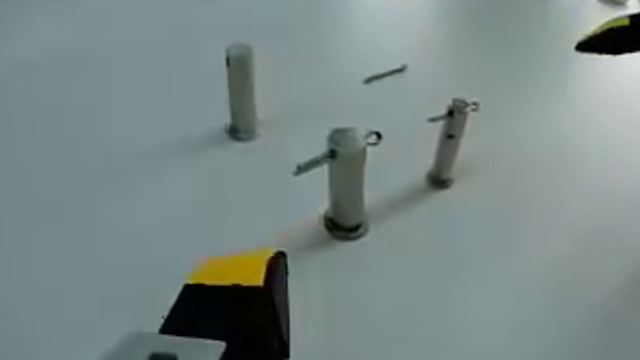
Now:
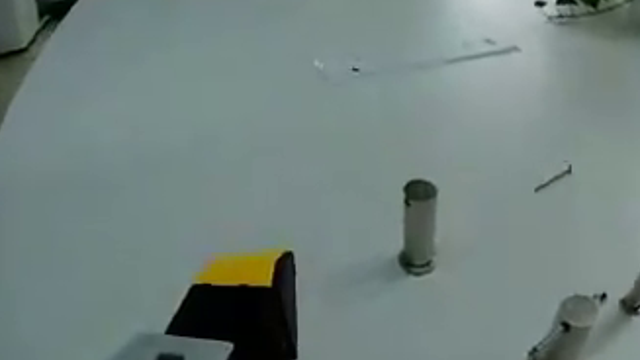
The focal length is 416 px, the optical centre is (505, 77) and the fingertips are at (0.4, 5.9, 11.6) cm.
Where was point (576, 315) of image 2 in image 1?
[341, 142]
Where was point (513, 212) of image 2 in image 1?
[341, 97]
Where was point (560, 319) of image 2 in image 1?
[330, 149]
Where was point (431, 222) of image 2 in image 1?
[249, 86]
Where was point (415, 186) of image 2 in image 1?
[232, 50]
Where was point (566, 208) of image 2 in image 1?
[396, 98]
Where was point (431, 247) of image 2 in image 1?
[253, 113]
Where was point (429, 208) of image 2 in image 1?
[245, 71]
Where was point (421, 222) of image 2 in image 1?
[240, 85]
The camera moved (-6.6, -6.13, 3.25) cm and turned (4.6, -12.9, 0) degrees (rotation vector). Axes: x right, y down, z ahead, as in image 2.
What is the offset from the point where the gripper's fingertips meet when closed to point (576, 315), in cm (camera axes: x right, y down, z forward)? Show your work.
Match in image 1: (341, 142)
Lens distortion: too large to triangulate
Depth by eye ≈ 16.5 cm
Right of the camera ≈ 3.2 cm
Down from the camera ≈ 10.9 cm
From the fingertips = (right, down, depth) − fingertips = (3.2, 10.9, 16.5) − (0.4, 5.9, 11.6) = (2.8, 5.0, 4.9) cm
Between the fingers? no
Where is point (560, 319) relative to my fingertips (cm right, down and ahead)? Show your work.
Match in image 1: (330, 149)
Lens distortion: too large to triangulate
Depth by eye ≈ 16.5 cm
Right of the camera ≈ 2.5 cm
Down from the camera ≈ 11.1 cm
From the fingertips = (right, down, depth) − fingertips = (2.5, 11.1, 16.5) − (0.4, 5.9, 11.6) = (2.1, 5.2, 4.9) cm
Between the fingers? no
